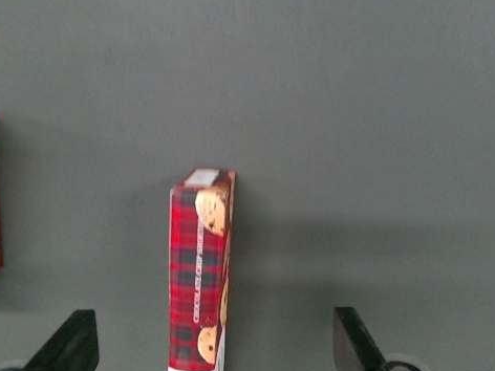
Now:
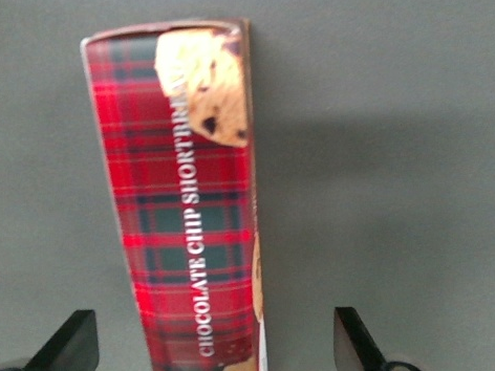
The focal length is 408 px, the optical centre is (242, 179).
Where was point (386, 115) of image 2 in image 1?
[299, 221]
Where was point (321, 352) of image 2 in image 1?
[257, 356]
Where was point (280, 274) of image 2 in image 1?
[237, 301]
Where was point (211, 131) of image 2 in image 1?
[211, 227]
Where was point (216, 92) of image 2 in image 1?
[215, 214]
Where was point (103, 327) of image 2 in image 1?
[130, 322]
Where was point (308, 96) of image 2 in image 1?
[260, 207]
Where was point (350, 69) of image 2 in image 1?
[282, 196]
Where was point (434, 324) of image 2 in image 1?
[325, 345]
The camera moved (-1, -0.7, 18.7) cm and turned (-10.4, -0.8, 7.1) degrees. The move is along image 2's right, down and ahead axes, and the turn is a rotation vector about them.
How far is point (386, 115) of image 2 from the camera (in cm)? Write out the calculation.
Match in image 1: (299, 221)
Lens distortion: small
With the camera's turn undone = (299, 221) rotated by (10.4, 0.8, -7.1) degrees = (305, 139)
Disparity in x = 305 - 386 = -81 px
Pixels from centre = 305 - 242 = 63 px
Depth = (focal length * move right - pixels from centre * move ahead) / disparity = (408 * (-1) - 63 * 18.7) / (-81) = (-408 - 1178.1) / (-81) = -1586.1 / (-81) = 19.6 cm
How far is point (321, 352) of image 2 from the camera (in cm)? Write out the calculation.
Match in image 1: (257, 356)
Lens distortion: small
With the camera's turn undone = (257, 356) rotated by (10.4, 0.8, -7.1) degrees = (278, 271)
Disparity in y = 271 - 352 = -81 px
Pixels from centre = 271 - 179 = 92 px
Depth = (focal length * move down - pixels from centre * move ahead) / disparity = (408 * (-0.7) - 92 * 18.7) / (-81) = (-285.6 - 1720.4) / (-81) = -2006 / (-81) = 24.8 cm
